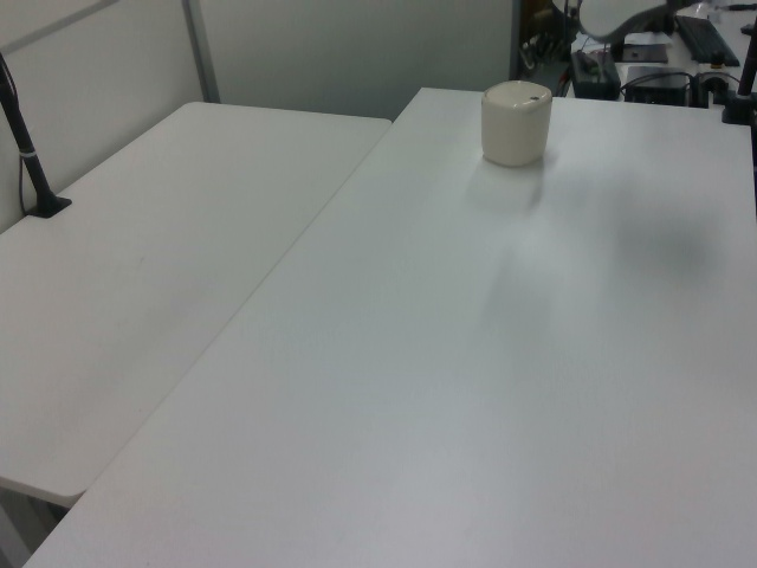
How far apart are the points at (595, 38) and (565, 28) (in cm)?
15.5
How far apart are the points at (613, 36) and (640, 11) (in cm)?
5.5
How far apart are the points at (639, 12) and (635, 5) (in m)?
0.012
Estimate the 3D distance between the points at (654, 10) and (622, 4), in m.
0.047
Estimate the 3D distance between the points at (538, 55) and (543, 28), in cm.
6.7
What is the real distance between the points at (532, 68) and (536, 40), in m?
0.082
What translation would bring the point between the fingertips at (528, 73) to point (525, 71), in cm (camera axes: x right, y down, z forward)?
-0.8, 0.0, -1.6
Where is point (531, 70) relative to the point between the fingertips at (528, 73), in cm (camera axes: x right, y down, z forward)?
0.2, 0.0, -2.4
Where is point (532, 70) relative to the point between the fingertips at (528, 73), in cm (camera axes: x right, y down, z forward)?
0.4, 0.1, -2.6
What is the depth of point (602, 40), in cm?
110.9
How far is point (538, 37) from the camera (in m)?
1.296
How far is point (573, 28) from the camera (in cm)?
125.3
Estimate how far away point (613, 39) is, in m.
1.098
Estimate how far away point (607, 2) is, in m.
1.064
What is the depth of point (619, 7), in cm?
105.7
